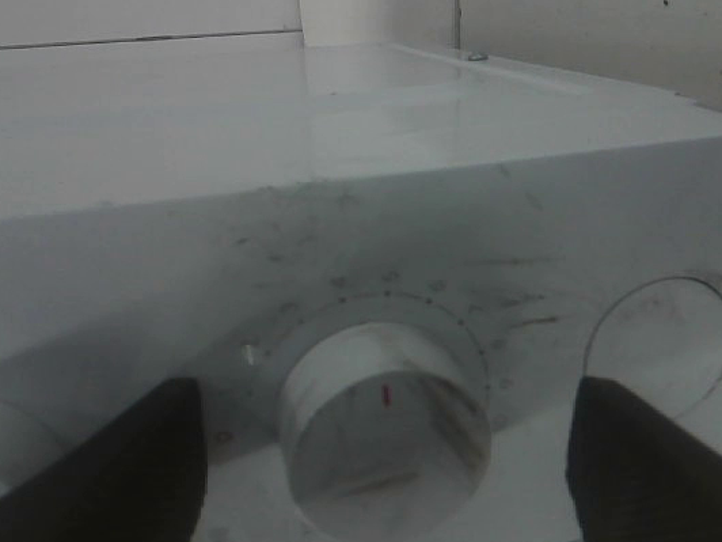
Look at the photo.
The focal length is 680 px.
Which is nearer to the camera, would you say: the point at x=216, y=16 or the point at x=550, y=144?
The point at x=550, y=144
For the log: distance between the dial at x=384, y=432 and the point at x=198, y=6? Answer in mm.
757 mm
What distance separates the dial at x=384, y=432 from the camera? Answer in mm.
116 mm
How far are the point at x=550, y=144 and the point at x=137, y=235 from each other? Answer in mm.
78 mm
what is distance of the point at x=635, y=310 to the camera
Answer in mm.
139 mm
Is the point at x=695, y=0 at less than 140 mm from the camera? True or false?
False
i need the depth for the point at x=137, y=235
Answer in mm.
113 mm
